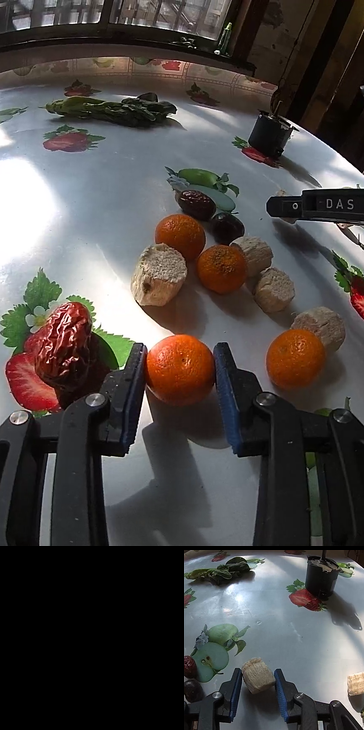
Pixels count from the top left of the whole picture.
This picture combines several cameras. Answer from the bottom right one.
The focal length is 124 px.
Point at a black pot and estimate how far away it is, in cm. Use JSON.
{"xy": [321, 578], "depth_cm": 16.1}
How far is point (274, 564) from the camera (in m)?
0.274
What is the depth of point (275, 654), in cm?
14.4
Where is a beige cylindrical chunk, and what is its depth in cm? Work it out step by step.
Position in the image: (258, 678)
Edge pixels: (244, 681), (269, 668)
Size in pixels = √((269 - 244)² + (681 - 668)²) = 28 px
Physical size ≈ 2.6 cm
Depth = focal length · physical size / size in pixels = 124 · 2.6 / 28 = 11.5 cm
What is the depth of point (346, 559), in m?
0.254
